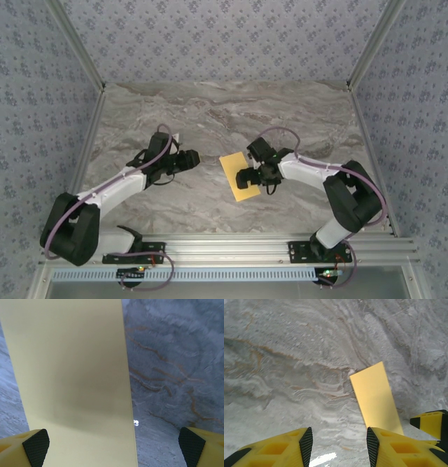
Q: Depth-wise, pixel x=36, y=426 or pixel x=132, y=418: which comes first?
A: Pixel x=132, y=418 is nearer the lens.
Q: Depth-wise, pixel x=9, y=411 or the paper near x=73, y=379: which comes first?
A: The paper near x=73, y=379 is nearer the lens.
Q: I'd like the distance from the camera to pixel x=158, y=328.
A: Around 0.085m.
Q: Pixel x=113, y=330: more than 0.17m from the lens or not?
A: Nope
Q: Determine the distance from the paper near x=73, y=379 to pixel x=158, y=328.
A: Around 0.070m.
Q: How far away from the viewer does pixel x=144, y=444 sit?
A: 0.105m or so.
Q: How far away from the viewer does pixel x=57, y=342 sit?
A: It's 0.102m away.
